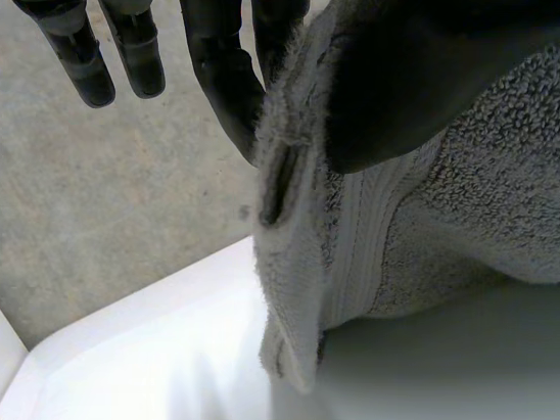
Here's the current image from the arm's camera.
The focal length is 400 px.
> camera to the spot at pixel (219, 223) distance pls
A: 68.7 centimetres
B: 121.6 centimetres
A
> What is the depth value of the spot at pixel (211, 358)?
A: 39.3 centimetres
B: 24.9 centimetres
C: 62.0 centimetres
A
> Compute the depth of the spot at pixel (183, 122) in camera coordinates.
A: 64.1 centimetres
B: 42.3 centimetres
A
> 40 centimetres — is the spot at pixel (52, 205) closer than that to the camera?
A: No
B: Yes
A
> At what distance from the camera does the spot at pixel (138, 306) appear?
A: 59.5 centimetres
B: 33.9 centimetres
A
